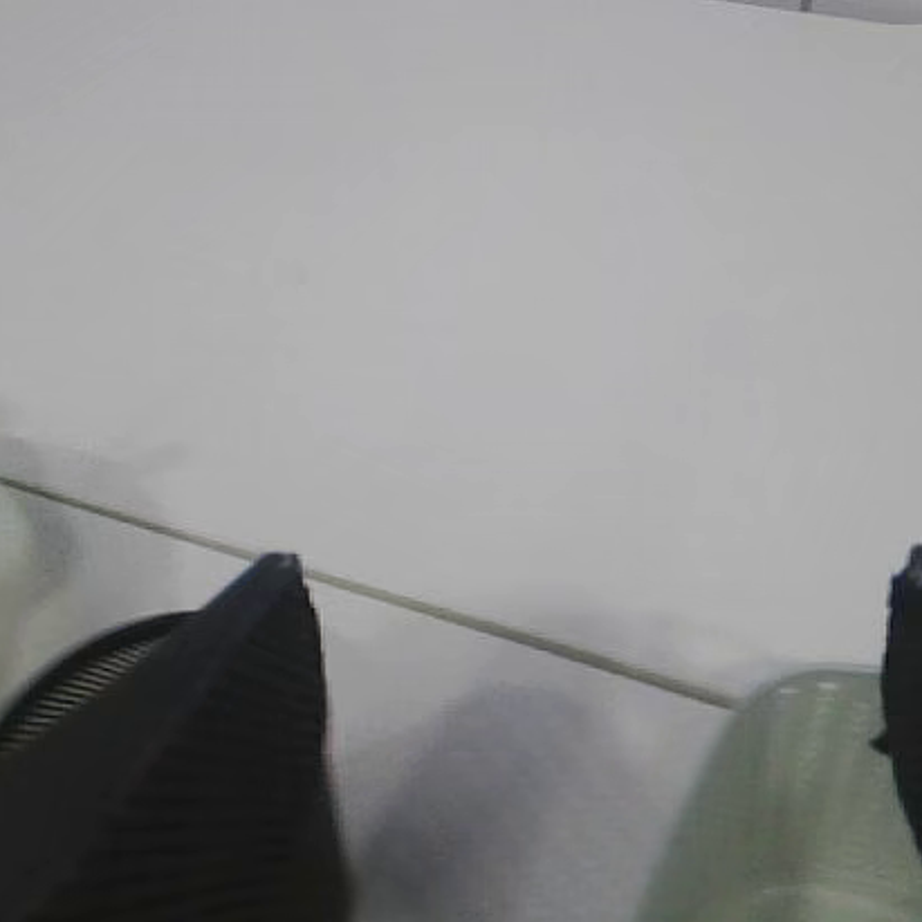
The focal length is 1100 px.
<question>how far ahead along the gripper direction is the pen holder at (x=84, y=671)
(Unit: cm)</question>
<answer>13.5 centimeters</answer>
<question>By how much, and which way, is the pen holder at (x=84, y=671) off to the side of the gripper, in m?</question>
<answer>left by 0.132 meters</answer>
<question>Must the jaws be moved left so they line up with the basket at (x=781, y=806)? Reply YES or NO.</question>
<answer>NO</answer>
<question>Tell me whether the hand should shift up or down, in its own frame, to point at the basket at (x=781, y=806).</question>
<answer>down</answer>
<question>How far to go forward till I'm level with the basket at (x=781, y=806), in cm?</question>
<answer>14.8 centimeters</answer>
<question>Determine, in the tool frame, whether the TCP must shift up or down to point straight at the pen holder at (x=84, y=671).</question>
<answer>down</answer>
